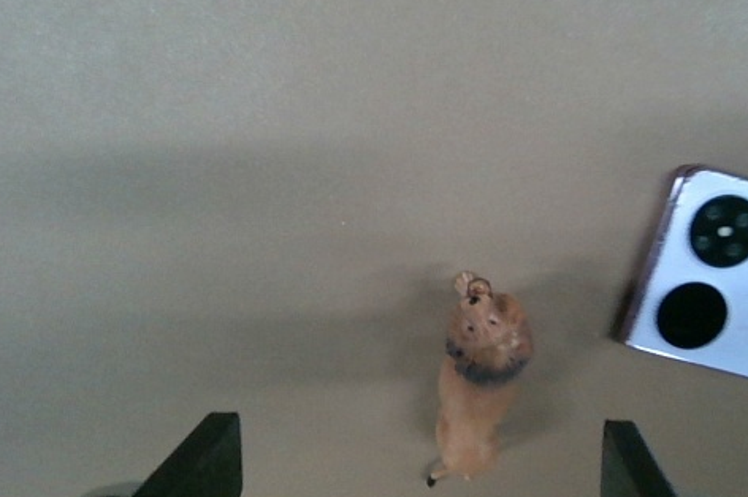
Starting from the centre of the picture, which direction leads toward the phone seen at (734, 296), right or left?
right
If this photo were flipped left to right, would the lion statue seen at (480, 383) appear to the right or left of the phone seen at (734, 296)?
right
